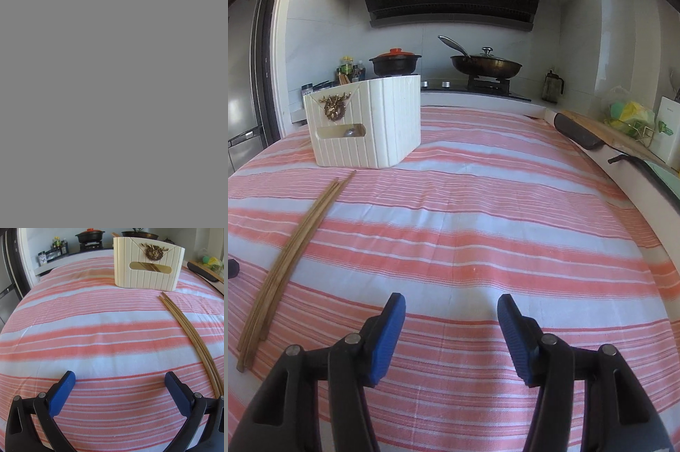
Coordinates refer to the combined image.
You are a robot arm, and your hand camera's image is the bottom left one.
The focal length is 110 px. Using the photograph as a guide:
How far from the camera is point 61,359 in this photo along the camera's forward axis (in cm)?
12.5

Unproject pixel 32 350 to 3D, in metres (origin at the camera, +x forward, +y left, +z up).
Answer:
(0.135, 0.127, -0.016)

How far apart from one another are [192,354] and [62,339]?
0.612 feet

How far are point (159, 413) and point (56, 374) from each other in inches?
4.84

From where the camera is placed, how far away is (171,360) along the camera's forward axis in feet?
0.374

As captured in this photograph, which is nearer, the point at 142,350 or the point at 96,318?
the point at 142,350

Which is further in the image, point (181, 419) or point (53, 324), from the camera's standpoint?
point (53, 324)

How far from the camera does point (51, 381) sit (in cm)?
10.7

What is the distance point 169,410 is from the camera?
8.0cm

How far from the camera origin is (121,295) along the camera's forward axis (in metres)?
0.203

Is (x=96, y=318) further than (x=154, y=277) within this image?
No

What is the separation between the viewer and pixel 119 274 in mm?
206

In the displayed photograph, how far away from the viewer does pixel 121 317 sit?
0.163 metres

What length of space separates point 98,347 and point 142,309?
10.3 centimetres

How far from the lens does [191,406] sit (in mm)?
47

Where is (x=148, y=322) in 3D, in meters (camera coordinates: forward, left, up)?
(0.154, -0.055, 0.027)

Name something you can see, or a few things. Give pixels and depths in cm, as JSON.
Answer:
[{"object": "cream utensil box", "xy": [148, 276], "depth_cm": 19.6}]

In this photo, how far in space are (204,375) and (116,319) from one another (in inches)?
6.03
